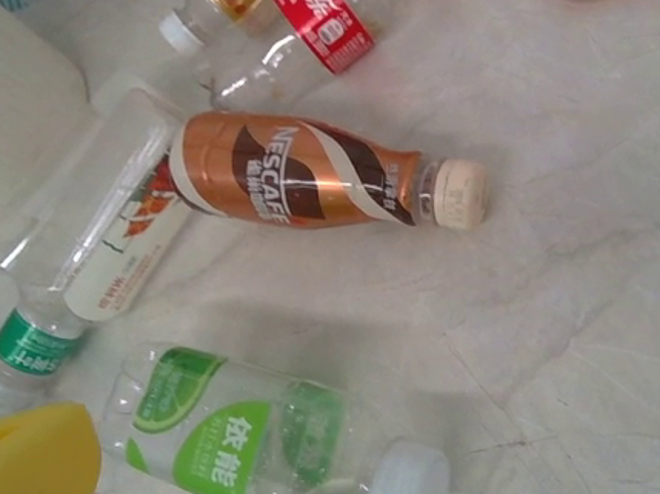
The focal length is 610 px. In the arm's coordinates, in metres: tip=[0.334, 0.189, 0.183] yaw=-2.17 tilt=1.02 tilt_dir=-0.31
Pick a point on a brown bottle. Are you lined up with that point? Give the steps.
Brown bottle: pixel (303, 174)
Spot straight below the gripper: (586, 486)
Error right in the image: about -0.102 m
Error up in the image: about 0.136 m
Image right, in the arm's axes = (cos(yaw), sin(yaw)) = (cos(-2.17), sin(-2.17)) = (-0.564, -0.826)
Image up, in the arm's axes = (-sin(yaw), cos(yaw)) = (0.826, -0.564)
Move = error right * image right + error up * image up = -0.102 * (-0.564, -0.826) + 0.136 * (0.826, -0.564) = (0.170, 0.008) m
Target = tip + move = (0.334, 0.189) + (0.170, 0.008) = (0.504, 0.197) m
Distance to move = sqrt(0.170^2 + 0.008^2) = 0.170 m
Lined up (within 0.02 m)? 0.170 >= 0.02, so no
